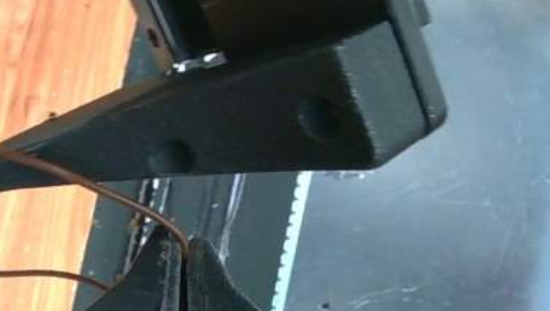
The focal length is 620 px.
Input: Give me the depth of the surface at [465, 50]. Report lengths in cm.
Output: Maybe 59.0 centimetres.
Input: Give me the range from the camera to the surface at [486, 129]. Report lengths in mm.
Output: 608 millimetres from the camera.
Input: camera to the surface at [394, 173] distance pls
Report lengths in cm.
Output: Somewhere near 54.6 centimetres.
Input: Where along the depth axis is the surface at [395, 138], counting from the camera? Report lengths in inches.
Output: The camera is 3.9 inches from the surface at [395, 138].
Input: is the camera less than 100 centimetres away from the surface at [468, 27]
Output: yes
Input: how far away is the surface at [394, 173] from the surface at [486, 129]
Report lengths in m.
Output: 0.120 metres
